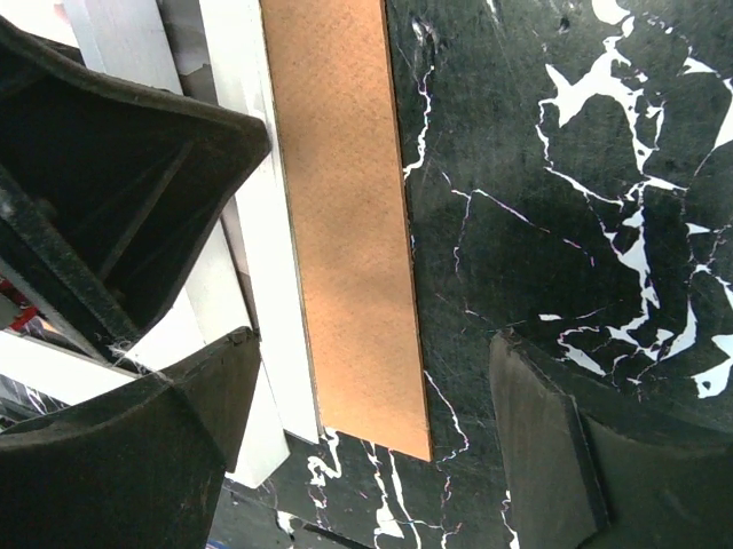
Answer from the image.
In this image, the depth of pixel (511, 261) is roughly 143 mm.
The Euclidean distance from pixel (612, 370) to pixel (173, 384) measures 117 mm.
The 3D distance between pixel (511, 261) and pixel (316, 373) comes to 105 mm.
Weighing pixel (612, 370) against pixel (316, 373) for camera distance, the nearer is pixel (612, 370).
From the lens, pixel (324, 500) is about 261 mm away.
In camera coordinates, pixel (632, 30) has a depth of 104 mm.
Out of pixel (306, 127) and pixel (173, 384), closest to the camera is pixel (173, 384).
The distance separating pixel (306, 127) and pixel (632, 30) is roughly 96 mm.
